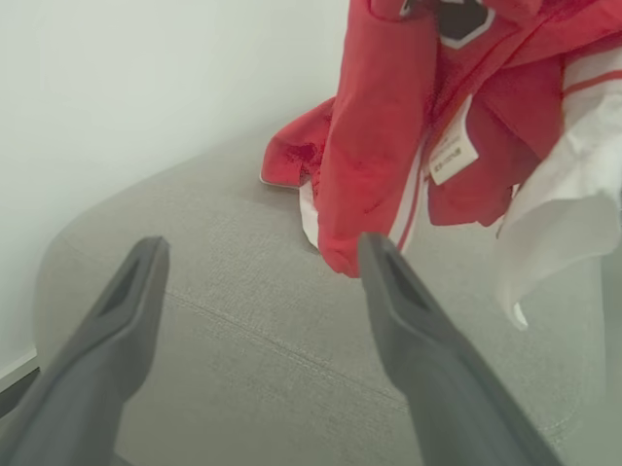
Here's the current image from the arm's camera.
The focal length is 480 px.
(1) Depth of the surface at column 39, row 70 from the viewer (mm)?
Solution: 560 mm
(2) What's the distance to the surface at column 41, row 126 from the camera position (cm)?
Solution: 59.0 cm
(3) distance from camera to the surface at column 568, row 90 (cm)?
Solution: 19.7 cm
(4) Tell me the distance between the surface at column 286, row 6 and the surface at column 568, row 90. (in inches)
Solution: 36.5 in
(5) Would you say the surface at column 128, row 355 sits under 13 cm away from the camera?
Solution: Yes
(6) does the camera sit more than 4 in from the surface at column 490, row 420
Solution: No
